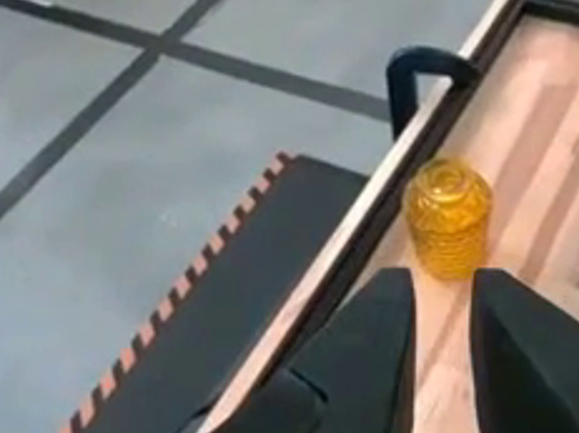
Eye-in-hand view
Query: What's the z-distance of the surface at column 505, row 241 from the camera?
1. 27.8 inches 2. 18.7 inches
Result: 1
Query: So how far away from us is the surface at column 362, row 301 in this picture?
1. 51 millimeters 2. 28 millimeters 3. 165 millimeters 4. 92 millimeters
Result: 4
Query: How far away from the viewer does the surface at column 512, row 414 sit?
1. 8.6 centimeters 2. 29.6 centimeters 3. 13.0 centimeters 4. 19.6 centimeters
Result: 1
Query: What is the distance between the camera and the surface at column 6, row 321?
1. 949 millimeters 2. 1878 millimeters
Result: 2
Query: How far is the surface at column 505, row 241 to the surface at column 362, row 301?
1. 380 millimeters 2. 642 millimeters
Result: 2
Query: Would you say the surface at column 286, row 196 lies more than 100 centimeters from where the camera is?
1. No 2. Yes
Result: 2
